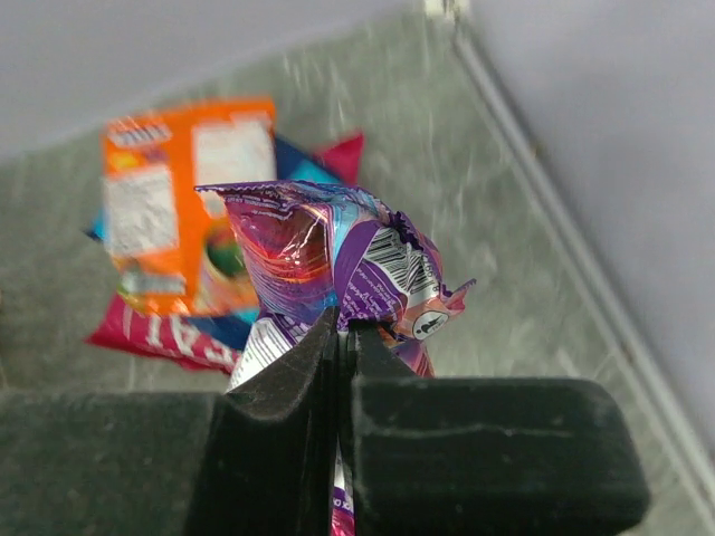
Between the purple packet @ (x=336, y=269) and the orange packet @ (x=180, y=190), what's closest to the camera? the purple packet
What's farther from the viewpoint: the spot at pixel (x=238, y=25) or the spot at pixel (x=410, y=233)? the spot at pixel (x=238, y=25)
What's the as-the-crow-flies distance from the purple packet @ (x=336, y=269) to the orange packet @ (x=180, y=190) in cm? 22.5 cm
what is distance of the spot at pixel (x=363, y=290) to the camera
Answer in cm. 13.0 cm
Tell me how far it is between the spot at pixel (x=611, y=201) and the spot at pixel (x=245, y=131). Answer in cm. 30.5 cm
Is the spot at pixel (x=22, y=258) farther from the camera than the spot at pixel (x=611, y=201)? yep
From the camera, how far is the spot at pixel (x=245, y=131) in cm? 33.6 cm
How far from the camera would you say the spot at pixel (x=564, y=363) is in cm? 35.5 cm
